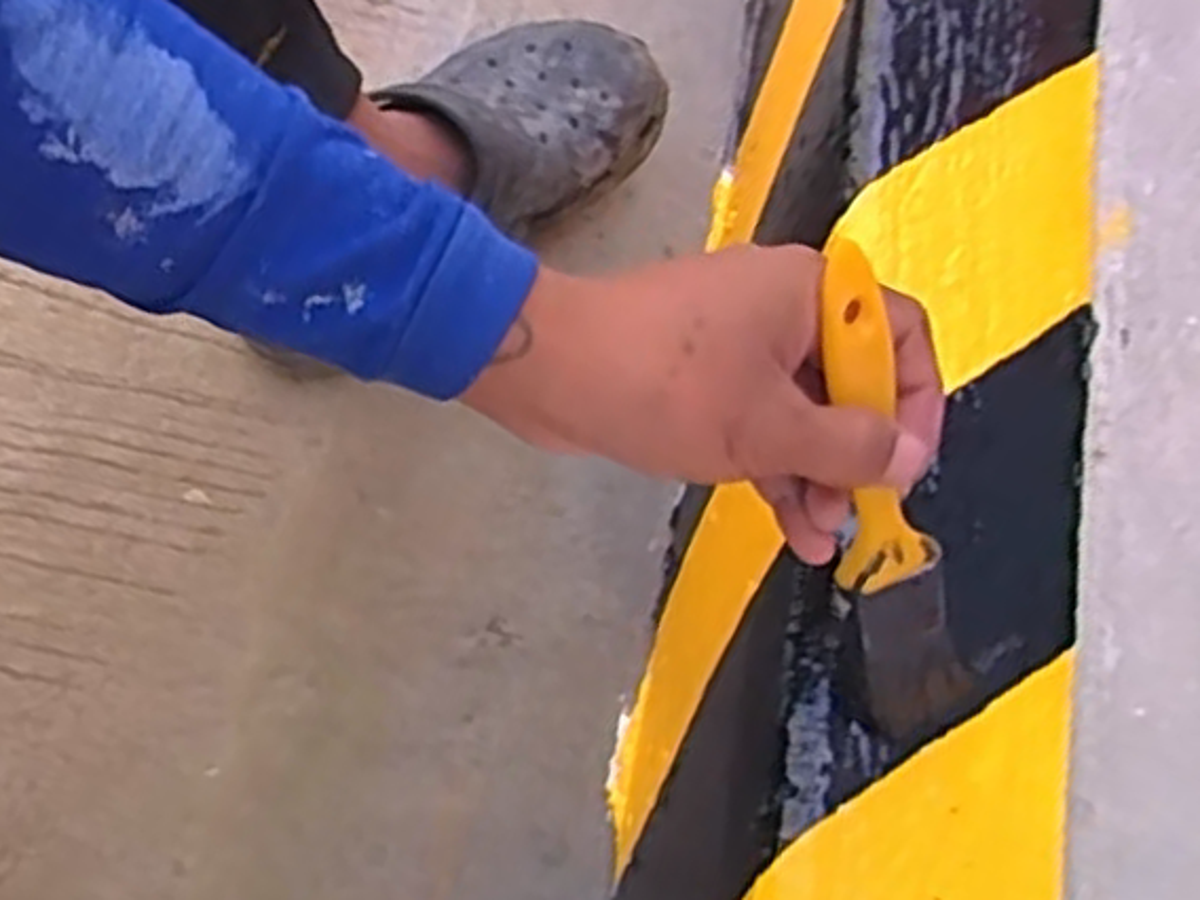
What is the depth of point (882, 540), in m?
0.410
